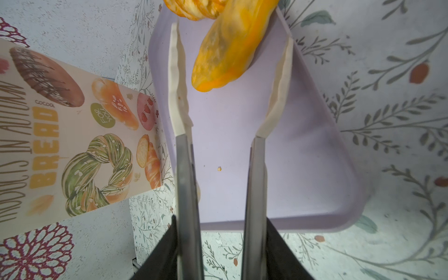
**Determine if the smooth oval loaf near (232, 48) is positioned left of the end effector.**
No

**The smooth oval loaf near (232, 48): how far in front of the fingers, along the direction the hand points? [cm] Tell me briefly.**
10.0cm.

